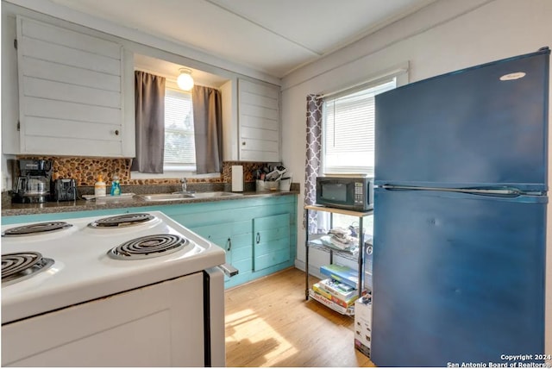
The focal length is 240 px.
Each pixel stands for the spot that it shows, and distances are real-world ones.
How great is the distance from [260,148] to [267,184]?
1.47 feet

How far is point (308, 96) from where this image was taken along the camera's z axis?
2.59 m

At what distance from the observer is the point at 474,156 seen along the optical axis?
986mm

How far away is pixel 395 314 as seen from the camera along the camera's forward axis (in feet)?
4.20

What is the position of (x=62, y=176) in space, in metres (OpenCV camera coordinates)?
(-1.82, -0.07, 2.03)

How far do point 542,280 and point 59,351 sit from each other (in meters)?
1.44

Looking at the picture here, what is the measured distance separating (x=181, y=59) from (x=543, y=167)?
2661mm

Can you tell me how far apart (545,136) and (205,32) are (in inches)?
91.6

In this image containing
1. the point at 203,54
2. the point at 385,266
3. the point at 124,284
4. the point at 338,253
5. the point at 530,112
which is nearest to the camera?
the point at 124,284

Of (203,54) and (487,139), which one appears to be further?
(203,54)

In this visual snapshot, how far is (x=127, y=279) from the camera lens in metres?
0.55

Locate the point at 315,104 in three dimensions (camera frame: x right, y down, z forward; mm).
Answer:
(422, -858, 2561)

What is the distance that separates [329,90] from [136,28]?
183cm

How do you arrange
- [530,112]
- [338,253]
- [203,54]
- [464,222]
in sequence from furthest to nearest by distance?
[203,54] → [338,253] → [464,222] → [530,112]

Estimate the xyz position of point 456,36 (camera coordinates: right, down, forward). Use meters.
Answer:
(1.24, -1.02, 1.63)

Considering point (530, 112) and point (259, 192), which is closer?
point (530, 112)

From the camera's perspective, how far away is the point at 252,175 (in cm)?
320

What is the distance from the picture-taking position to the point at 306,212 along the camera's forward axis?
2320 mm

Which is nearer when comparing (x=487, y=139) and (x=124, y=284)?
(x=124, y=284)

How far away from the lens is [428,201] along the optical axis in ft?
3.73

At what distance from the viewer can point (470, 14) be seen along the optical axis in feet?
5.15

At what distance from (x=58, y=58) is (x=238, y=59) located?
154 centimetres

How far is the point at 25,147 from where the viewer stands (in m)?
1.68
